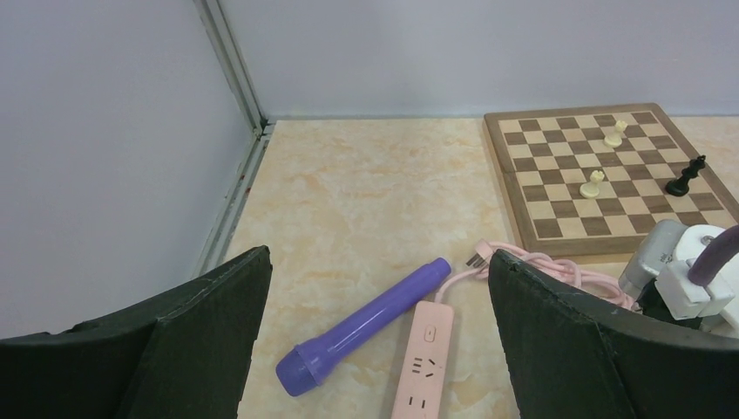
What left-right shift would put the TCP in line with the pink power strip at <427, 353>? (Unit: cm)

right: 5.5 centimeters

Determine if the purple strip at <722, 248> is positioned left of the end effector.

no

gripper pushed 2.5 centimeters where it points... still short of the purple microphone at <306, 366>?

yes

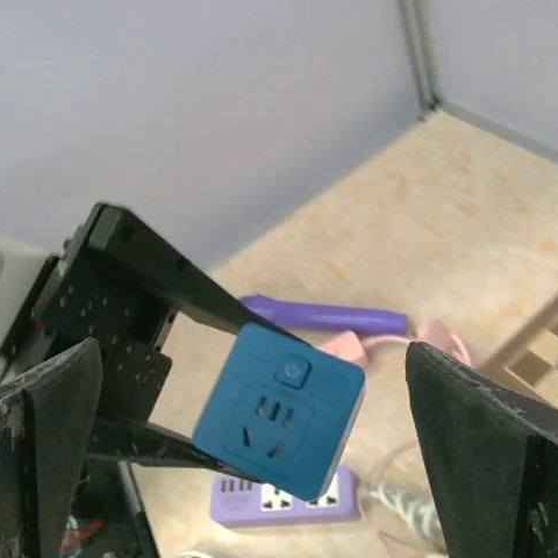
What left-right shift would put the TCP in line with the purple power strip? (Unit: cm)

left: 1.3 centimeters

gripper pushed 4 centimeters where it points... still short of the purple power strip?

yes

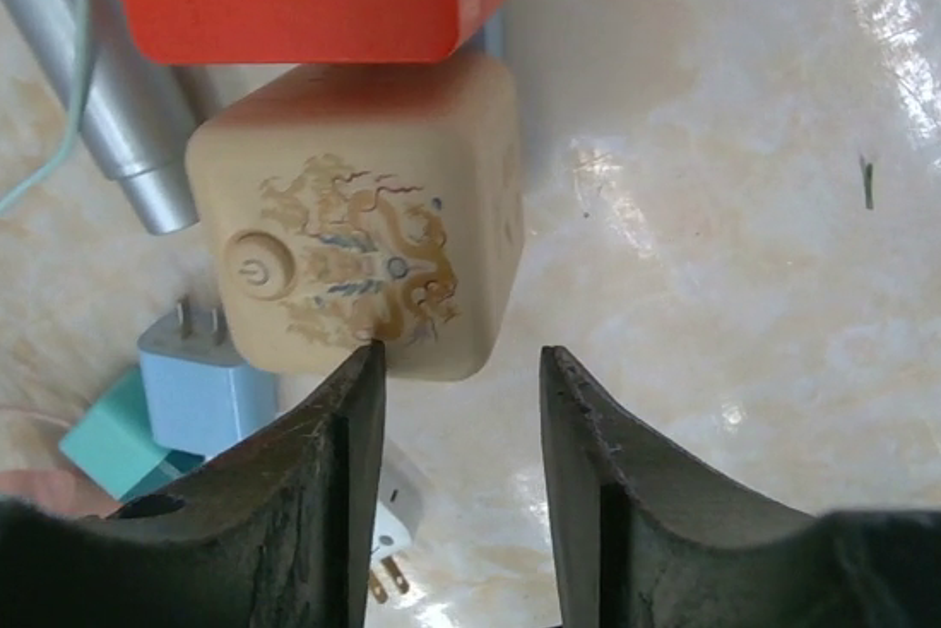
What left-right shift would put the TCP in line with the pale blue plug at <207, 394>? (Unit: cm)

left: 8.9 centimeters

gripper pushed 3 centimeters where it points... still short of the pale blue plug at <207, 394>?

yes

